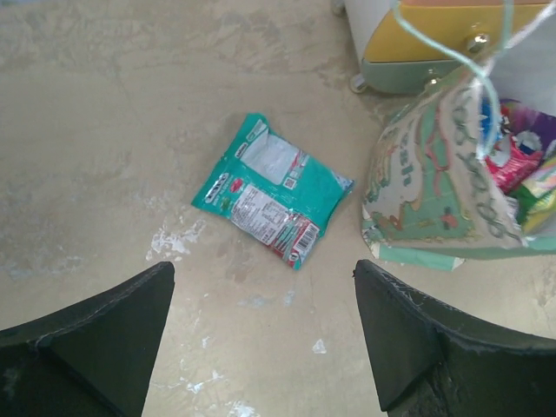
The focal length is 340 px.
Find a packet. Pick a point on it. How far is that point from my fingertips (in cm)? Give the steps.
Where the fingertips would meet: pixel (263, 268), depth ≈ 14.8 cm
Packet: pixel (267, 186), depth ≈ 38.8 cm
Ahead = object depth - fingertip depth = 38.8 - 14.8 = 24.0 cm
Right of the fingertips ≈ -0.9 cm
Down from the fingertips ≈ -5.3 cm
Distance = sqrt(ahead^2 + right^2 + down^2) = sqrt(24.0^2 + (-0.9)^2 + (-5.3)^2) = 24.6 cm
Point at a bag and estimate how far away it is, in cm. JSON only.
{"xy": [437, 212], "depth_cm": 26.5}
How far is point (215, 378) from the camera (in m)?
0.376
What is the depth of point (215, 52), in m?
0.447
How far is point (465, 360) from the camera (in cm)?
6.2
